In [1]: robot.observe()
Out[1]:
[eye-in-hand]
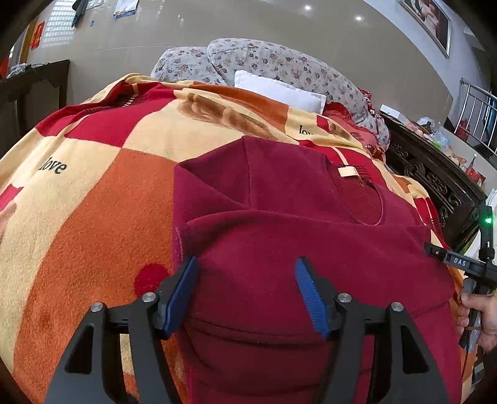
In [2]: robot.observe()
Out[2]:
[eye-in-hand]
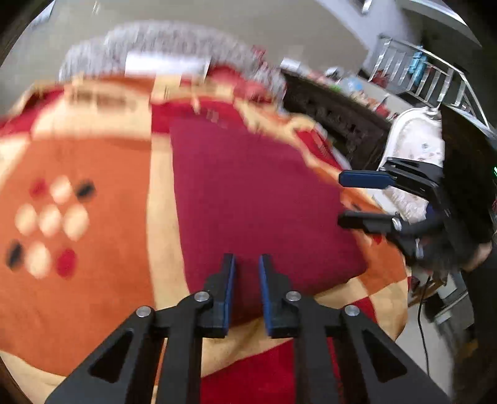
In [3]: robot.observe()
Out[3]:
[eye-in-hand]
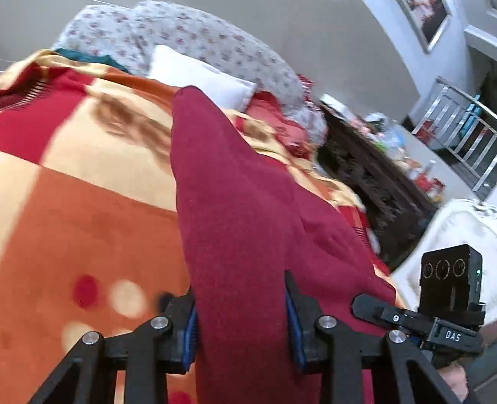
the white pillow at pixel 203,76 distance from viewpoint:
747 millimeters
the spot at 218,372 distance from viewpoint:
76 millimeters
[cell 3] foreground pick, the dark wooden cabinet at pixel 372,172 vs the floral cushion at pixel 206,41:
the floral cushion
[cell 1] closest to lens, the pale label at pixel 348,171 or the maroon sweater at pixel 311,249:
the maroon sweater
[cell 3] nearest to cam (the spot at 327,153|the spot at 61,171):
the spot at 61,171
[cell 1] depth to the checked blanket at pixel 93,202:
124 millimeters
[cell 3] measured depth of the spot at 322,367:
62 millimeters
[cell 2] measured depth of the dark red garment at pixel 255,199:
196 millimeters
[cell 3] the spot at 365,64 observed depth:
1366 millimeters
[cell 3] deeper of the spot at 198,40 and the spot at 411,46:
the spot at 411,46
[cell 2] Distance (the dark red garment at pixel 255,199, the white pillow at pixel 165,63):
846 millimeters
